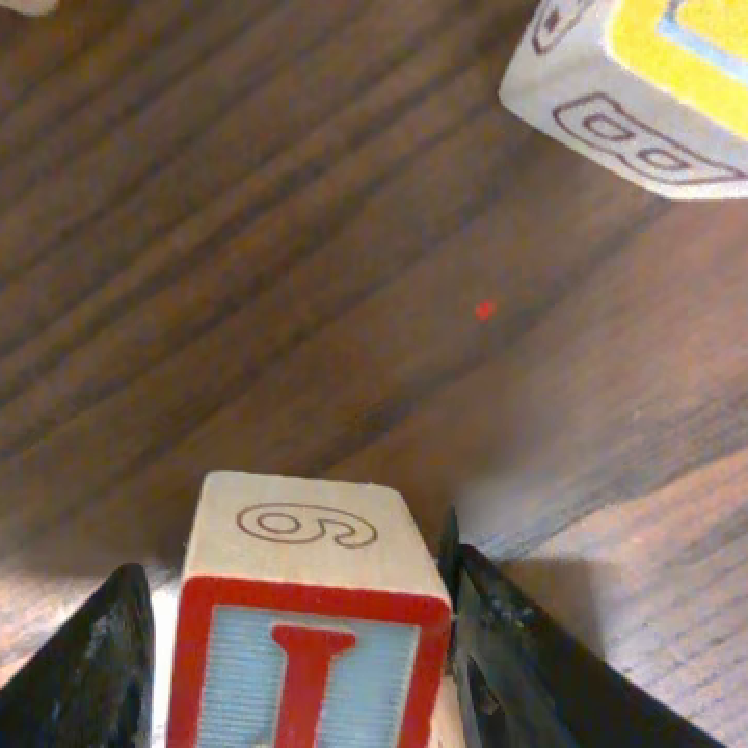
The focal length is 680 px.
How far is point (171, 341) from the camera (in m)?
0.097
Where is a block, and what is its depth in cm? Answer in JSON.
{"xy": [314, 601], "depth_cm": 7.3}
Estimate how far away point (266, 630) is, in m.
0.073
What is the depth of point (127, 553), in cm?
10.4
